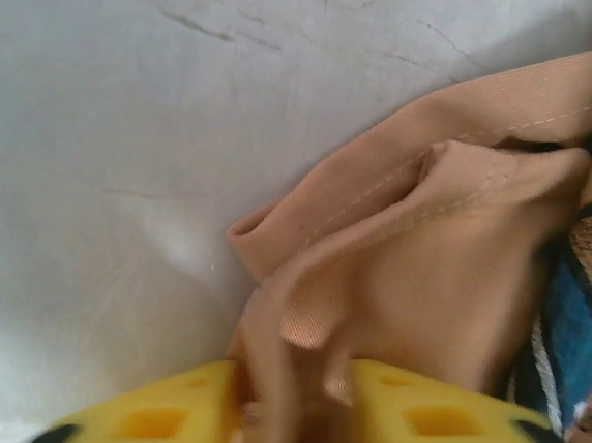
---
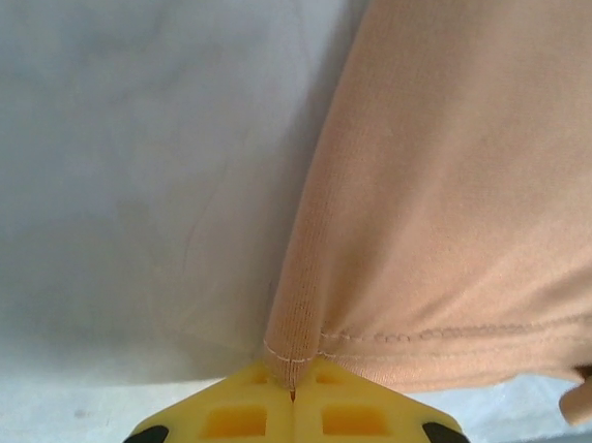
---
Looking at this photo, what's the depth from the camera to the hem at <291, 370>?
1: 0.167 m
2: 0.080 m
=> 2
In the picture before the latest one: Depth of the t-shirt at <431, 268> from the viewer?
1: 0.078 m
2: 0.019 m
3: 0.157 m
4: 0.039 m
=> 1
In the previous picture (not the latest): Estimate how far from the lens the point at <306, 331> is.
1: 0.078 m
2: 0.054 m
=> 1
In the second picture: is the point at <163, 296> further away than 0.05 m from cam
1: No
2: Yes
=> 2
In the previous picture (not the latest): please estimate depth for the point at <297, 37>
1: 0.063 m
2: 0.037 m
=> 1
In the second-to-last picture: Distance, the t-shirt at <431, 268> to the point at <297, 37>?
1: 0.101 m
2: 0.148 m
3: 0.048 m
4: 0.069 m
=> 3
